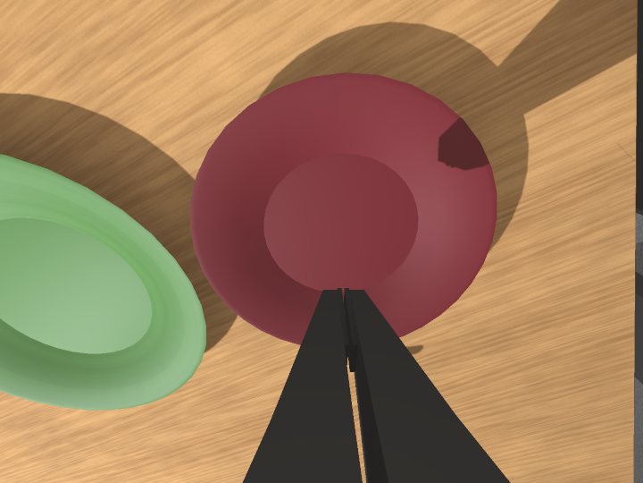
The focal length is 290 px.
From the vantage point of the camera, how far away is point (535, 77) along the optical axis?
0.132 m

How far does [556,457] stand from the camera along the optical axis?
29.7 cm

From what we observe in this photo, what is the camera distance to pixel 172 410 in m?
0.254

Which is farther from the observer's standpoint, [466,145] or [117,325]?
[117,325]

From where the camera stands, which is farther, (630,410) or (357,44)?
(630,410)

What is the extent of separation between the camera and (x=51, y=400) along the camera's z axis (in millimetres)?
212

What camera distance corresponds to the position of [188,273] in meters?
0.183

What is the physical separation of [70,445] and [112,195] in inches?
11.21

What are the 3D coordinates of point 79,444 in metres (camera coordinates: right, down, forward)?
(-0.234, 0.197, 0.279)

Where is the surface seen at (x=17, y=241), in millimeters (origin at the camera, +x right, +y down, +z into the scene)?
(-175, 0, 166)

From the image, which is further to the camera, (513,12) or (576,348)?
(576,348)

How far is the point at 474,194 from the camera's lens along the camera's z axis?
141 mm

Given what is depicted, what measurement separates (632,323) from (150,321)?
13.40 inches

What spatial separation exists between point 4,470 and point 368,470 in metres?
0.454

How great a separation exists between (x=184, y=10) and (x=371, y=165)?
104mm

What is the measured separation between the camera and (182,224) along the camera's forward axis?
16.6 cm

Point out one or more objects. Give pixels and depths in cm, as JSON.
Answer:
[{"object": "plate", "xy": [343, 203], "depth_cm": 15.7}]

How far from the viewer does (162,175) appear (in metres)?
0.153
